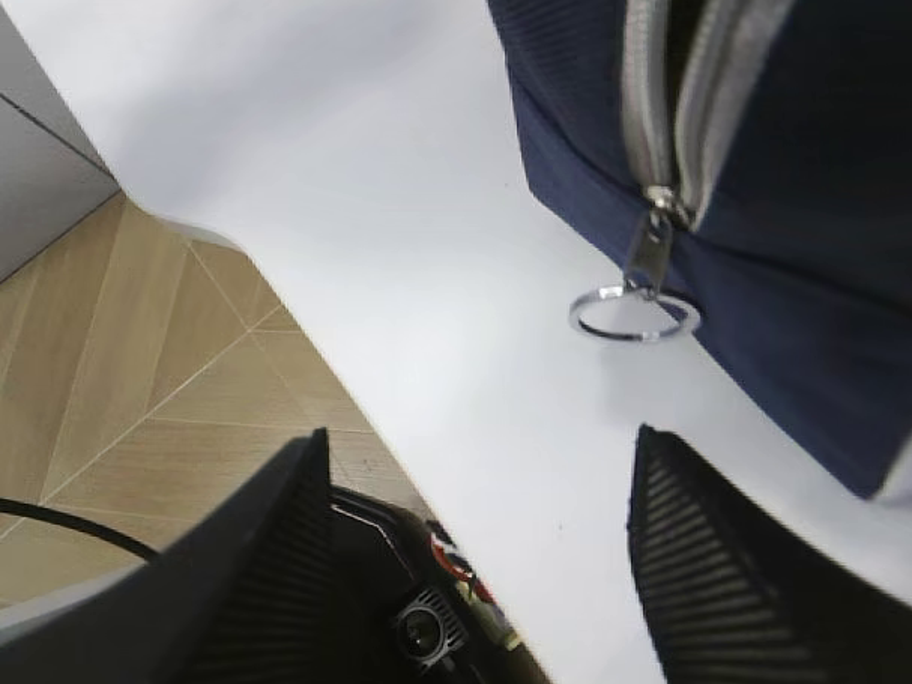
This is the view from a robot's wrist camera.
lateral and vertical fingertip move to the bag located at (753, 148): Right 4.4 cm, up 5.0 cm.
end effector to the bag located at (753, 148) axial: 1.7 cm.
